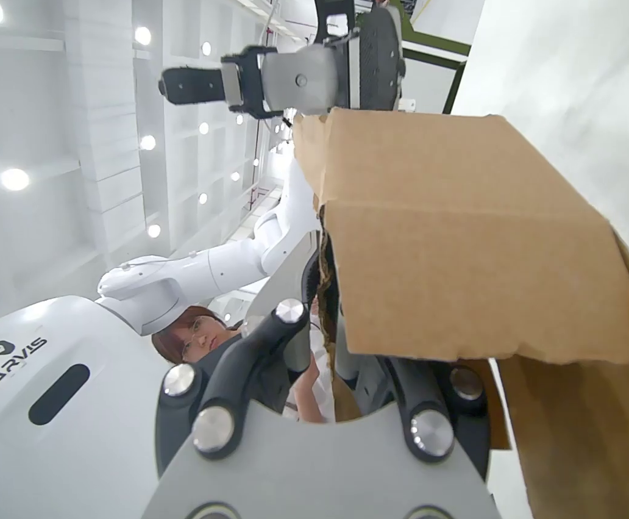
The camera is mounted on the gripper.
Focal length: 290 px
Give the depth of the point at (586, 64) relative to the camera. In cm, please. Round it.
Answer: 20 centimetres
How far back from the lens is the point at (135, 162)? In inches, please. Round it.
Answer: 164 inches
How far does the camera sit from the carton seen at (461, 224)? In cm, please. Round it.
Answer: 7 centimetres
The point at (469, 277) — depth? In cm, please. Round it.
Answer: 6 centimetres
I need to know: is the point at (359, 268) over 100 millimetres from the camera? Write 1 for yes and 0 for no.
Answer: 0
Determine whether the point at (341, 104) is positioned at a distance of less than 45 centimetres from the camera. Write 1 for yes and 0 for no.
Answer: 1
